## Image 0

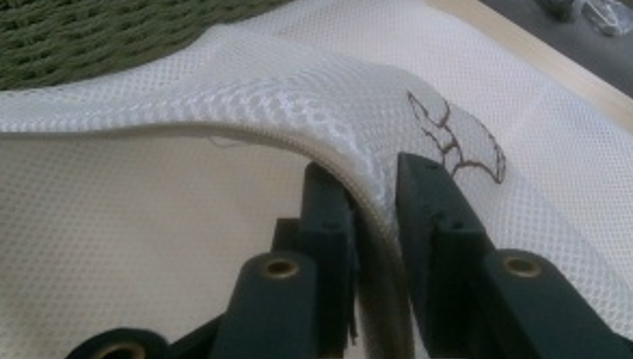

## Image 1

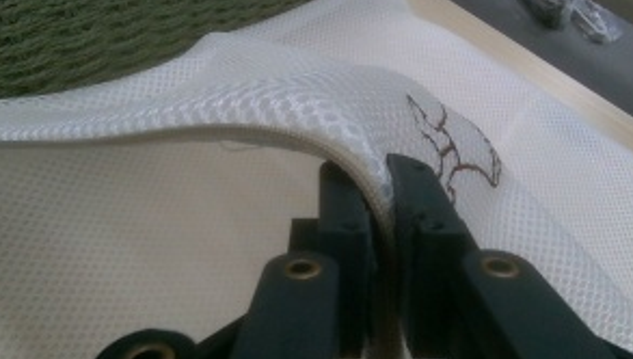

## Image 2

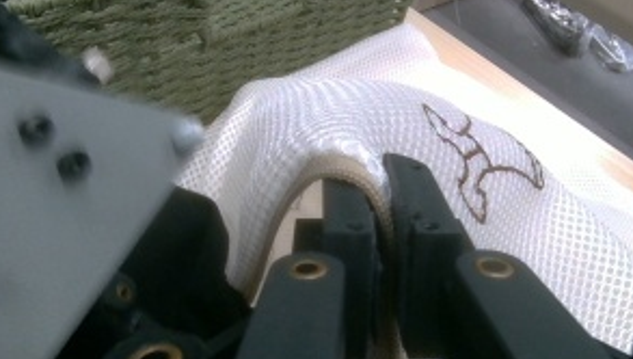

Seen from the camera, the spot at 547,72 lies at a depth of 1464 mm.
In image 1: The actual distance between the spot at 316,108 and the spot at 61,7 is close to 195 mm.
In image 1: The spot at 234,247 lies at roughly 245 mm from the camera.
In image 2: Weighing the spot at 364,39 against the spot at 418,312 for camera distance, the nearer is the spot at 418,312.
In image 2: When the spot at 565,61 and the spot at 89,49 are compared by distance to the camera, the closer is the spot at 89,49.
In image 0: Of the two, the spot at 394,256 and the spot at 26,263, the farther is the spot at 26,263.
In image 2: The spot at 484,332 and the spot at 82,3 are 228 mm apart.
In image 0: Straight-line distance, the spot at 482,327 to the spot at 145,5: 265 mm.
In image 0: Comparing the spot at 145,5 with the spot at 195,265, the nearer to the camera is the spot at 195,265.
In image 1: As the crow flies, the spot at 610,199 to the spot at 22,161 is 371 mm.
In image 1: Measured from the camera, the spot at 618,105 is 1342 mm away.
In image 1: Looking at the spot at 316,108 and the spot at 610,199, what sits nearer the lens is the spot at 316,108.
